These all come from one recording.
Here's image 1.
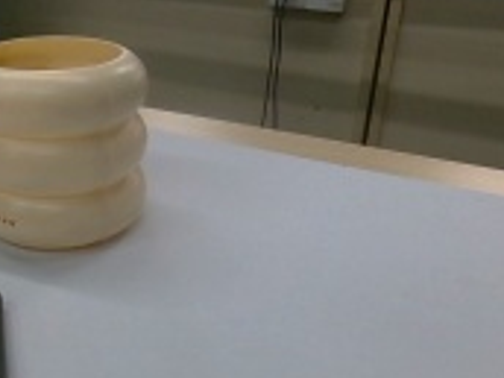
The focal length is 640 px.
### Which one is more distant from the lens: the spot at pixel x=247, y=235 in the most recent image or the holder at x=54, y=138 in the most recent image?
The spot at pixel x=247, y=235 in the most recent image

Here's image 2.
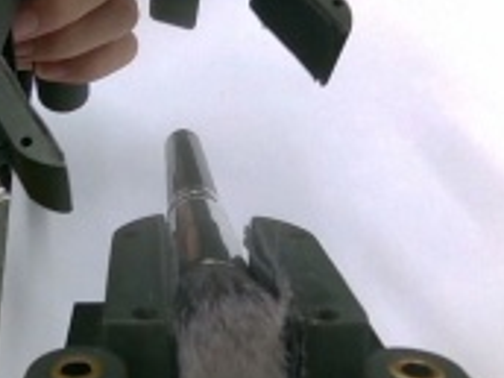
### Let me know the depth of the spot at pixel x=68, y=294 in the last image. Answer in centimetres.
30.1 centimeters

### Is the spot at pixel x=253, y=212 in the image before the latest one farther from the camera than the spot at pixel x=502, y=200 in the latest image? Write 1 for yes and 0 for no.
1

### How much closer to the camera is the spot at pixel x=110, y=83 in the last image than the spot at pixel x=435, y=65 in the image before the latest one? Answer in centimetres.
111.0 centimeters

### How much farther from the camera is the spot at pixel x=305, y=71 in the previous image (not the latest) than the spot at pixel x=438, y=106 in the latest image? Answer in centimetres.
123.9 centimeters

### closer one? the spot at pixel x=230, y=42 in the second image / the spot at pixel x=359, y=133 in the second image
The spot at pixel x=359, y=133 in the second image

